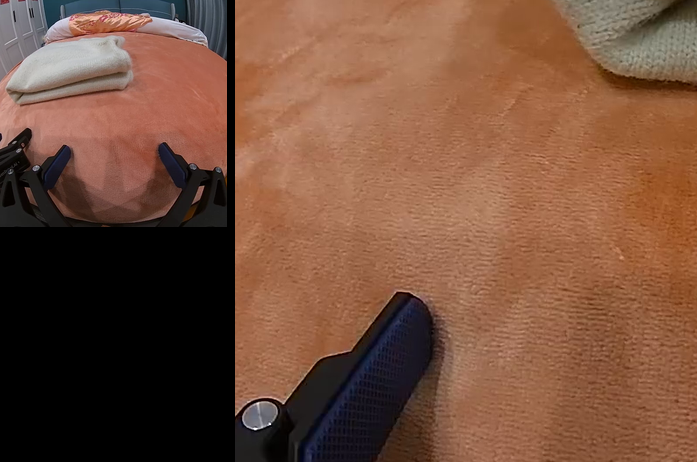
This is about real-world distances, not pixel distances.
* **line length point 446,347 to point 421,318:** 8 millimeters
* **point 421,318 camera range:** 109 millimeters
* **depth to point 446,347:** 110 millimeters
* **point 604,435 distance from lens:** 91 millimeters
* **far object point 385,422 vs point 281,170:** Point 281,170
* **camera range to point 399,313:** 105 millimeters
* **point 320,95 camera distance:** 168 millimeters
